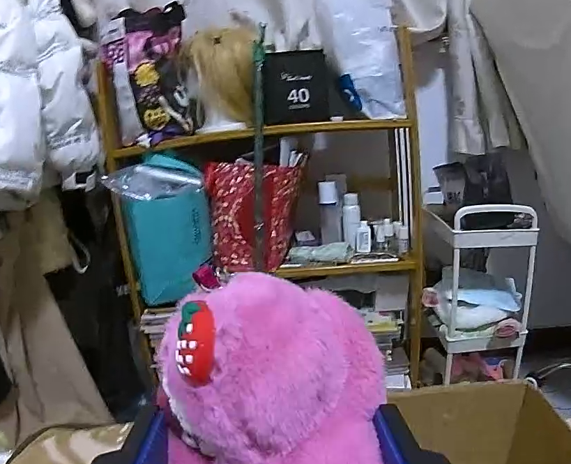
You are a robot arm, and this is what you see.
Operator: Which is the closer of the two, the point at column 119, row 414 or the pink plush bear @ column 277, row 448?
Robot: The pink plush bear @ column 277, row 448.
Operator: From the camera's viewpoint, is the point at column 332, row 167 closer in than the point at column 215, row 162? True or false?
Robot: False.
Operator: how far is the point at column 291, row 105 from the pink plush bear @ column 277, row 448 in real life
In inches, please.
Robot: About 35.5 in.
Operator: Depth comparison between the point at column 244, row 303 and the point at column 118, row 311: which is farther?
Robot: The point at column 118, row 311.
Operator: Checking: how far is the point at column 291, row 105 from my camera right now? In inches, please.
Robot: About 36.5 in.
